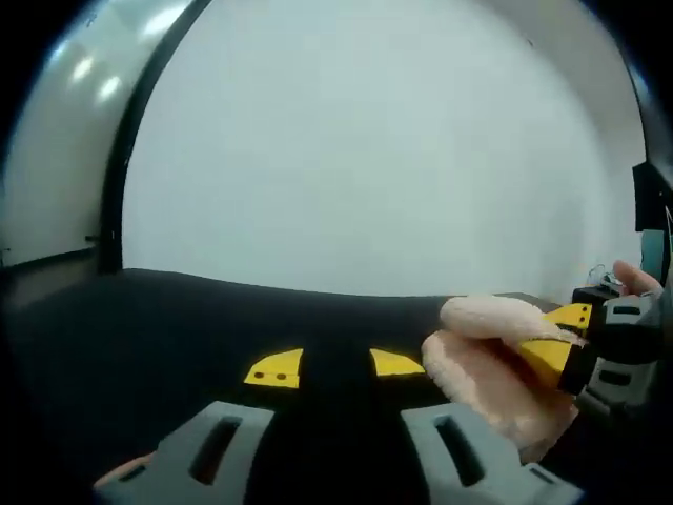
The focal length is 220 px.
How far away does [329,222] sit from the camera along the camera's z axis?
1.519 ft

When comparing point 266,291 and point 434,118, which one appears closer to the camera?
point 266,291

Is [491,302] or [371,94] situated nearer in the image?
[491,302]

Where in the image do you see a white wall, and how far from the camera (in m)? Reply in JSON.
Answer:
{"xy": [368, 147], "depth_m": 0.455}

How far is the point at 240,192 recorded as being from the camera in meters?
0.422

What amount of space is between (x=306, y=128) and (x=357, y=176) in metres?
0.154

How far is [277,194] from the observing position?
436 millimetres

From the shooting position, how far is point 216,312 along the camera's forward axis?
27.2cm

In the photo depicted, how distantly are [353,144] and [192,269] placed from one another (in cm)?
45.7

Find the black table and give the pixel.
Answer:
(158, 337)

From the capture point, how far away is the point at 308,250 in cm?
46.3

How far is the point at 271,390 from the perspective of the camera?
0.234 feet

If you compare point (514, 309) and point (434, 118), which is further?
point (434, 118)

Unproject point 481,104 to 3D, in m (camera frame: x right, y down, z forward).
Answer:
(0.439, -0.471, 0.486)

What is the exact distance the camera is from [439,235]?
510mm

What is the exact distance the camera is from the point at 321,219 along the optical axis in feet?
1.506

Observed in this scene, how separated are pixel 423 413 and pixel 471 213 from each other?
586mm

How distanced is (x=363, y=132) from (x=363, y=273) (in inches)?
12.53

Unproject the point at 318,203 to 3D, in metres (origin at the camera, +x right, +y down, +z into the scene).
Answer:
(-0.051, -0.103, 0.453)
